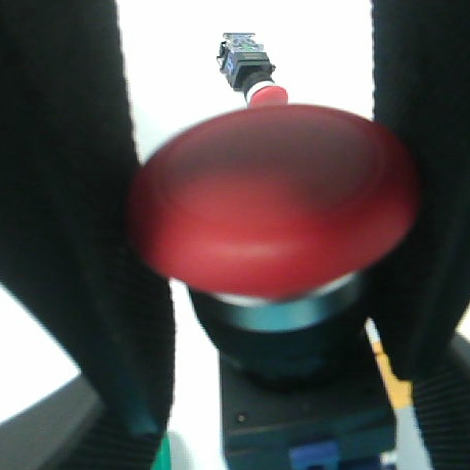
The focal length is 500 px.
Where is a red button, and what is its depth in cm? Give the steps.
Location: (271, 201)
Endpoints: (129, 226), (416, 178)
Span in pixels = sqrt((416 - 129)^2 + (226 - 178)^2) = 291 px
Physical span: about 3.5 cm
Depth = focal length * physical span / span in pixels = 500 * 3.5 / 291 = 6.0 cm
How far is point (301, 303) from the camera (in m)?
0.065
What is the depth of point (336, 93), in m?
0.496
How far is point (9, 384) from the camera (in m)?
0.285
